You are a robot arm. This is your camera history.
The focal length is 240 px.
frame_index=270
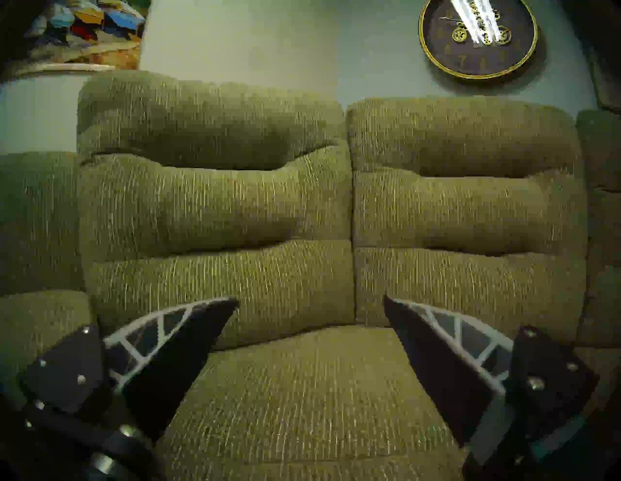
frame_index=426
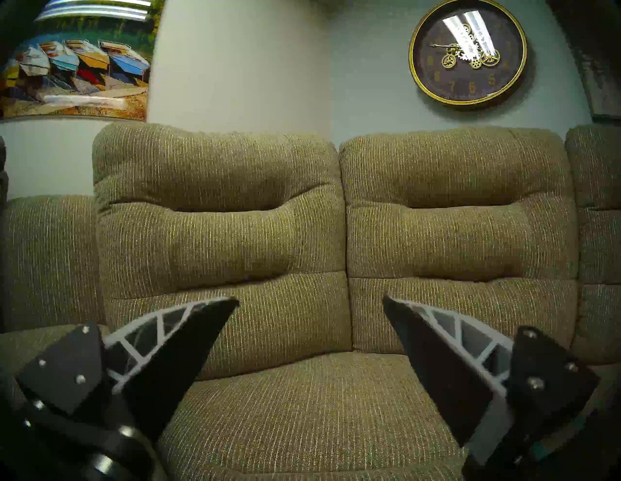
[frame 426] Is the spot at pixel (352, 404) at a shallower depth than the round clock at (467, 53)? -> yep
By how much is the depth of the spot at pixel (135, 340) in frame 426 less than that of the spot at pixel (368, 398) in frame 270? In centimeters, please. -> 24.4 centimetres
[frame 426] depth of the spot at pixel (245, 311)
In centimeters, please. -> approximately 54.3 centimetres
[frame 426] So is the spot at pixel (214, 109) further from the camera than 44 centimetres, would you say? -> yep
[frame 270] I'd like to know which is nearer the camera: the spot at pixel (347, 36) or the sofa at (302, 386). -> the sofa at (302, 386)
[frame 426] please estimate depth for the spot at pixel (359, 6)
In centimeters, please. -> approximately 133.1 centimetres
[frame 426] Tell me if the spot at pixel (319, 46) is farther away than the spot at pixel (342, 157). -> yep
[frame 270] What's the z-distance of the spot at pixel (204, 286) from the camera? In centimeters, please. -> approximately 46.1 centimetres
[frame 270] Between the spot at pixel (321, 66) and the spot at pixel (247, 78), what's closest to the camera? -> the spot at pixel (247, 78)
